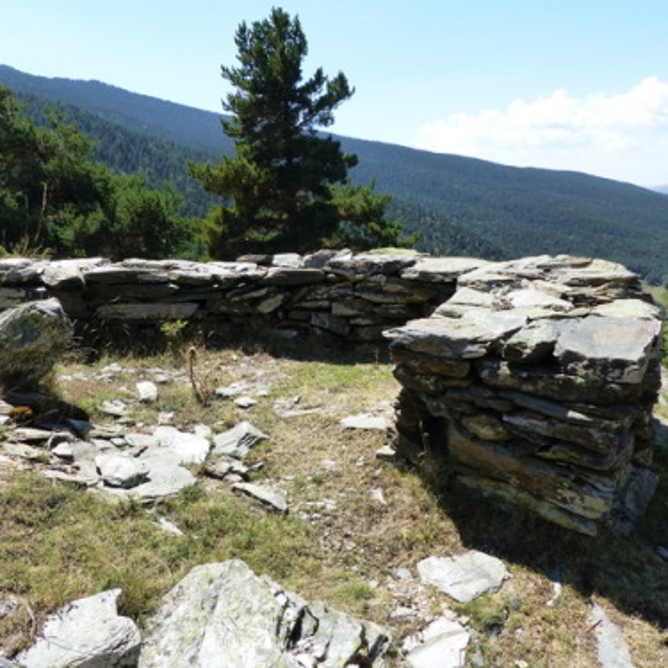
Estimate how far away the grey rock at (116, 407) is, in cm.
578.5
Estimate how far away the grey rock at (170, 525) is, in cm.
376.8
